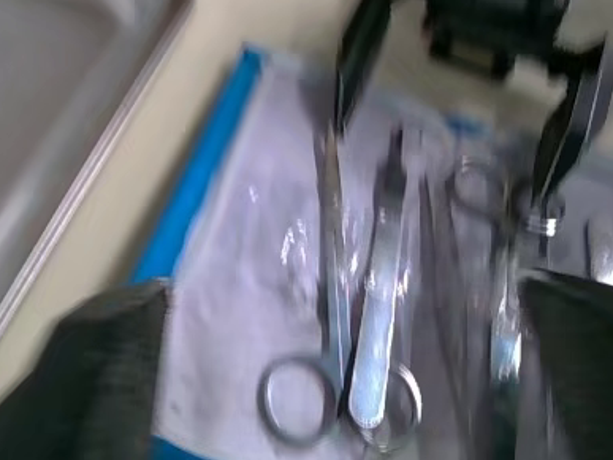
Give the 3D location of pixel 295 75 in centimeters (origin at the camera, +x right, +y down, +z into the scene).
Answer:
(-0.5, -6.3, 25.5)

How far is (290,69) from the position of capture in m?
0.256

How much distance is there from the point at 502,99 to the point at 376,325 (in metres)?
0.133

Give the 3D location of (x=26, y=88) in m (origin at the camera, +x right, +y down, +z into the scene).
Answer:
(-0.107, -0.054, 0.234)

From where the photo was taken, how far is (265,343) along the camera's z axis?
0.184m

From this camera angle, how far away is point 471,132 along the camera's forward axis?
25.4 centimetres

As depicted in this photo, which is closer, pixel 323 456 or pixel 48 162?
pixel 323 456

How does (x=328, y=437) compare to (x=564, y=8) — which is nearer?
(x=328, y=437)

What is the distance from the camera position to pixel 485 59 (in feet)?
0.896

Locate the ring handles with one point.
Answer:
(303,398)

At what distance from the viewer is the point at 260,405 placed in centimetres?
17.3

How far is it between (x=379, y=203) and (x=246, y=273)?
5.6 centimetres

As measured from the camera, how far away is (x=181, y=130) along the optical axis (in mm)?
231

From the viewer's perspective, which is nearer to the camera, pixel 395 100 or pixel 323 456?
pixel 323 456

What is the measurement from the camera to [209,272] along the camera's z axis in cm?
19.6

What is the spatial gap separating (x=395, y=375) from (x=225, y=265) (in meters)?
0.062

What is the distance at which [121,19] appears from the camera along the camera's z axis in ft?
0.853

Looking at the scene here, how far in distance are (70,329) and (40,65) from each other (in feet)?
0.643
